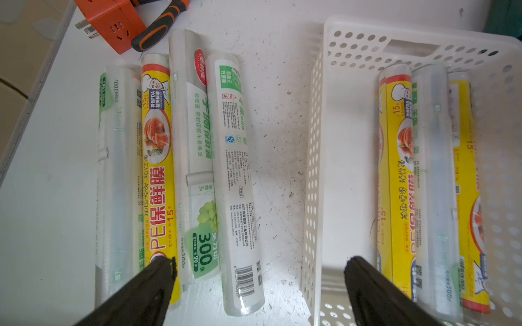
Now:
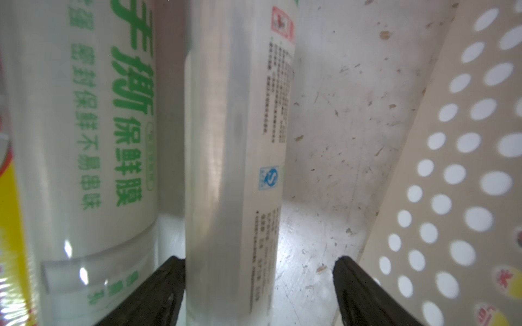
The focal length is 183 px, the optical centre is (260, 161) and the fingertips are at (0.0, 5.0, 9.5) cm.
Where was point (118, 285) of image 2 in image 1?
[207, 186]
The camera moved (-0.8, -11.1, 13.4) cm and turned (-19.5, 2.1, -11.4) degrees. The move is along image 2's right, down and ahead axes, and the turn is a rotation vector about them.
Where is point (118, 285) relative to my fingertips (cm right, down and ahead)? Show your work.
Same point in image 1: (207, 186)
Lens distortion: small
Without the rotation = (207, 186) rotated by (19.5, -2.1, 11.4) degrees = (201, 111)
Parallax in y = 111 - 285 = -174 px
Pixels from centre = 111 - 161 = -50 px
Depth = (focal length * move down - pixels from centre * move ahead) / parallax = (183 * (-11.1) - (-50) * 13.4) / (-174) = (-2031.3 - (-670)) / (-174) = -1361.3 / (-174) = 7.8 cm
Right of the camera ~ -6.1 cm
Down from the camera ~ 5.0 cm
Offset = (right, down, depth) - fingertips = (-6.1, 5.0, 7.8) - (0.0, 5.0, 9.5) = (-6.1, 0.0, -1.7) cm
If I closed now, would that point be between the fingertips? no
